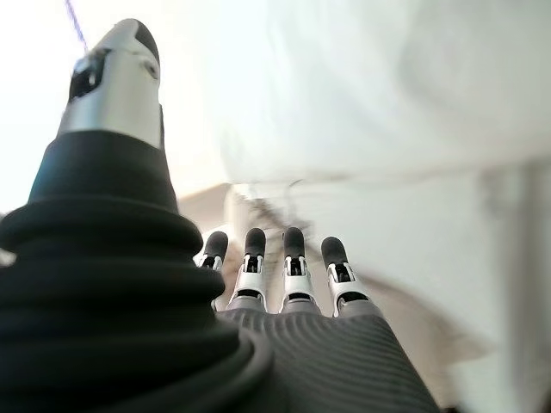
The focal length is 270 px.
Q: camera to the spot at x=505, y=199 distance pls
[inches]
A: It's roughly 15.0 inches from the lens.
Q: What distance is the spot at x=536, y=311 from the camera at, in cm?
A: Roughly 42.9 centimetres.
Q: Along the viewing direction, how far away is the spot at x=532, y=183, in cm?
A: Close to 38.2 centimetres.
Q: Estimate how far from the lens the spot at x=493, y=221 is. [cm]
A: 38.3 centimetres or so.
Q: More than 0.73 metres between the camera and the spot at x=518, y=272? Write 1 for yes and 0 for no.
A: 0
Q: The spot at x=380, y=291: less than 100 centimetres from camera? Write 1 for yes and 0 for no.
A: 1
